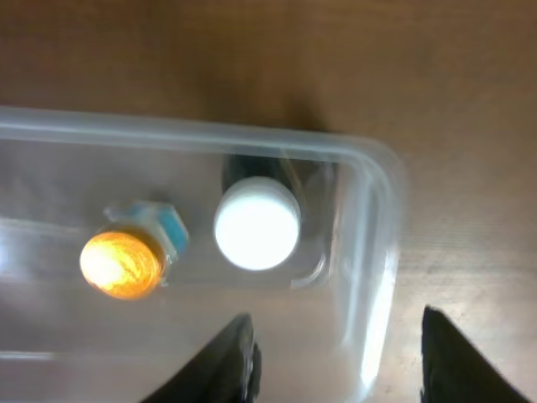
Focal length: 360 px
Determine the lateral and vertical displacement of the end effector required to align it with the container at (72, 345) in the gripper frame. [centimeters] 19 to the left, 14 down
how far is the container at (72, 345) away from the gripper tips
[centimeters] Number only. 26
